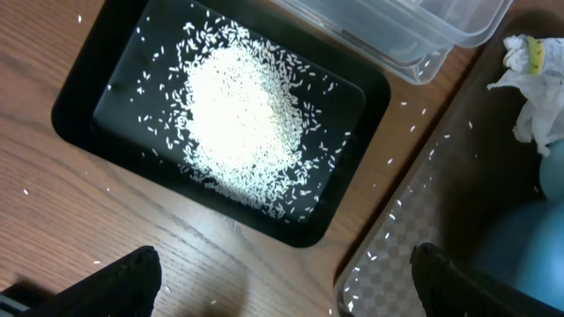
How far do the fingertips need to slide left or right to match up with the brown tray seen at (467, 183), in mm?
207 mm to the right
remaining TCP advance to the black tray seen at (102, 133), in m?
0.200 m
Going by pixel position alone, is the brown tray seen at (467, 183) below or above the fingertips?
above
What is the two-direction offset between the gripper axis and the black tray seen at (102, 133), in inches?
7.3 in to the left, 1.2 in down
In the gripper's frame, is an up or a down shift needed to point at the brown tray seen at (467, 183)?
down
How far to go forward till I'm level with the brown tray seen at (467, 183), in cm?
20.5 cm
